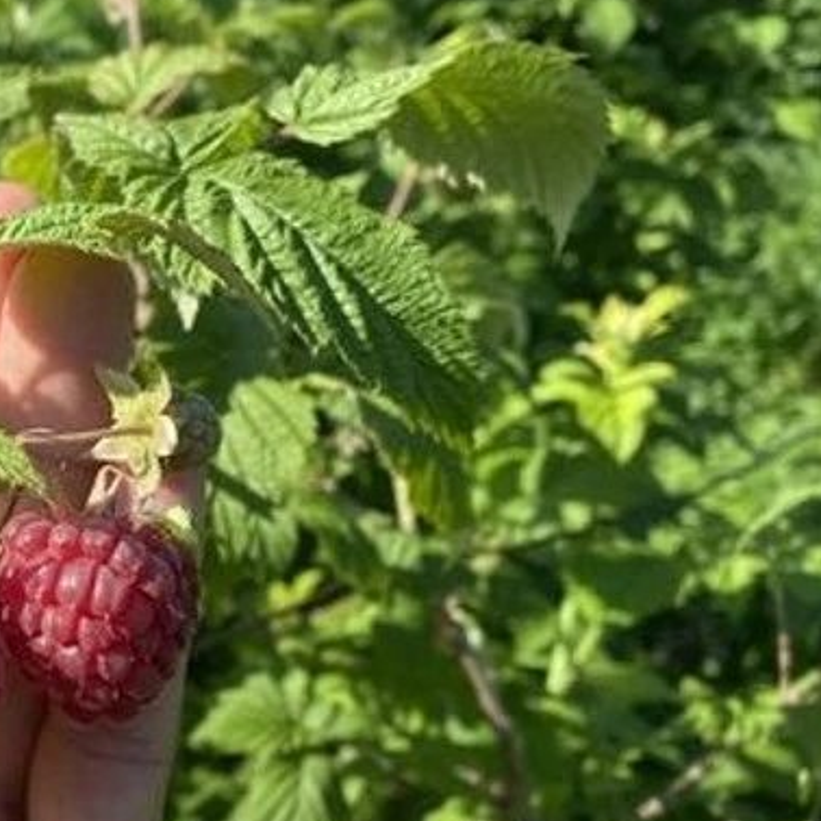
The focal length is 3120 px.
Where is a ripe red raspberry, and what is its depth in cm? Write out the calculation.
Location: (94, 609)
Edges: (5, 531), (170, 676)
Size in pixels = √((170 - 5)² + (676 - 531)²) = 220 px
Actual size ≈ 2.3 cm
Distance from the camera = focal length · actual size / size in pixels = 3120 · 2.3 / 220 = 32.6 cm
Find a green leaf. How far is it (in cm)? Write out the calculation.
Location: (296, 257)
Edges: (64, 118), (476, 387)
Size in pixels = √((476 - 64)² + (387 - 118)²) = 492 px
Actual size ≈ 5.3 cm
Distance from the camera = focal length · actual size / size in pixels = 3120 · 5.3 / 492 = 33.6 cm
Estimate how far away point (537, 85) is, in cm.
37.5
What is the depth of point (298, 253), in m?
0.336
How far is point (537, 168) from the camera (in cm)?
38.6
